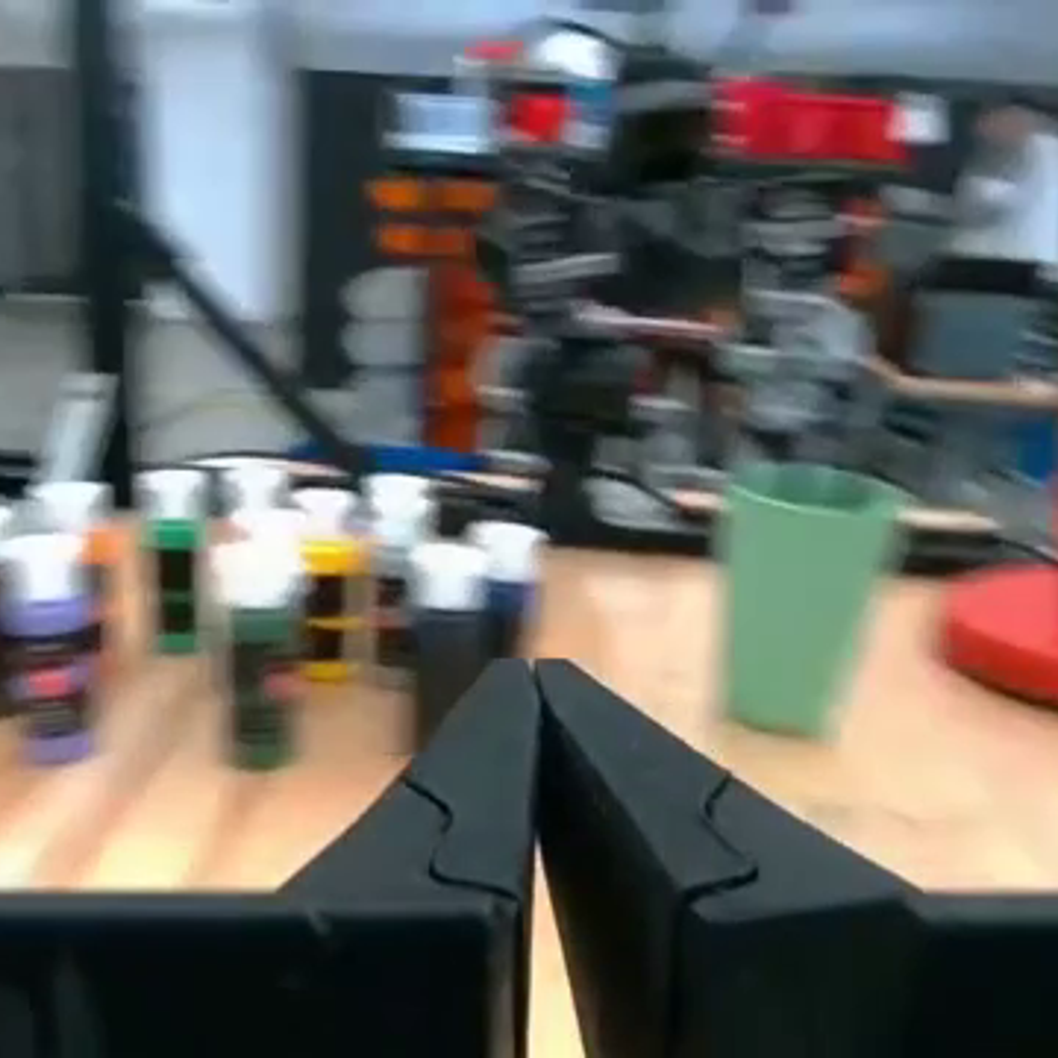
Input: narrower than 10 centimeters, the green cup?
A: No
B: Yes
Output: B
Input: how big is the green cup lengthwise
A: 4.1 centimeters
B: 7.6 centimeters
C: 25.7 centimeters
D: 13.9 centimeters
Output: D
Input: How far into the scene is the green cup, counting from the camera?
A: 93.0 centimeters
B: 43.0 centimeters
Output: B
